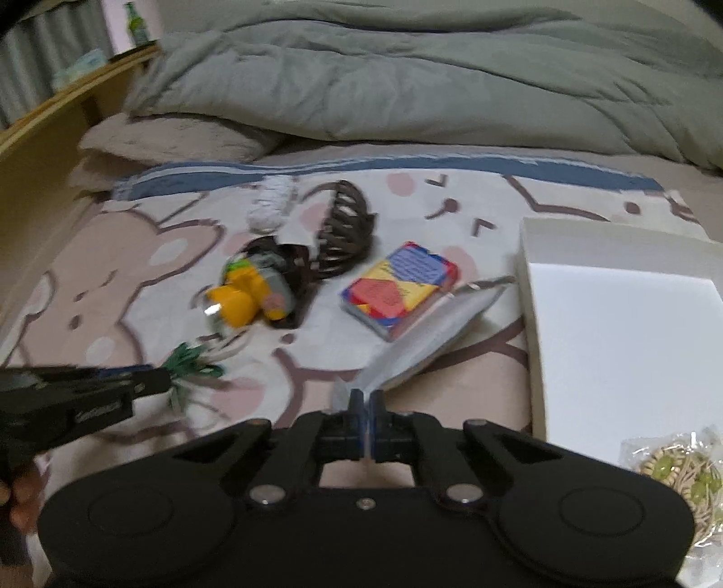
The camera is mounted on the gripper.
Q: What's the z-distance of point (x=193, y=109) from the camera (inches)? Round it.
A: 18
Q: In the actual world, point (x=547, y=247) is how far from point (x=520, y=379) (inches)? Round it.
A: 5
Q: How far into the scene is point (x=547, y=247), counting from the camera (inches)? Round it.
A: 11
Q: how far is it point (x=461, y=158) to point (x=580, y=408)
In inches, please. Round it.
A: 14
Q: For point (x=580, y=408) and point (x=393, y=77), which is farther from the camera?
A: point (x=393, y=77)
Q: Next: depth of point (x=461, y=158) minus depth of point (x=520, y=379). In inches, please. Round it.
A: 8
